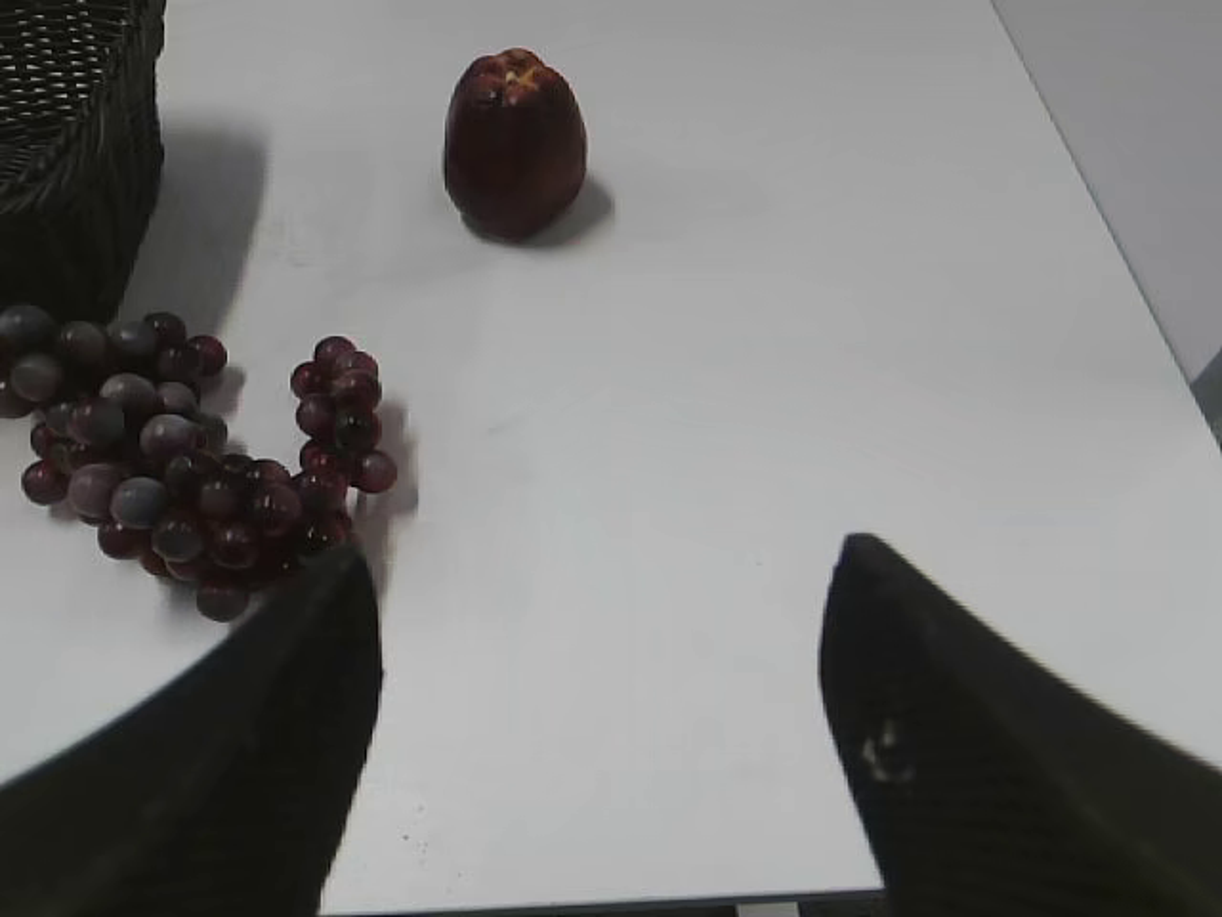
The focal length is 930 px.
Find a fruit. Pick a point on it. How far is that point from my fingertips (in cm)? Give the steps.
Where the fingertips would meet: at (606, 620), depth: about 12.1 cm
Fruit: at (516, 132), depth: about 45.8 cm
Forward = object depth - fingertip depth = 45.8 - 12.1 = 33.7 cm
Right of the fingertips: about -4.7 cm
Down from the fingertips: about -16.7 cm
Straight-line distance = sqrt(forward^2 + right^2 + down^2) = sqrt(33.7^2 + (-4.7)^2 + (-16.7)^2) = 37.9 cm
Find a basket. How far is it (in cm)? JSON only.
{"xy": [79, 58], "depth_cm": 52.9}
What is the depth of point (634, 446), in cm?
41.6
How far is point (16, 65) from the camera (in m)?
0.535
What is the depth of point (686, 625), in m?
0.363
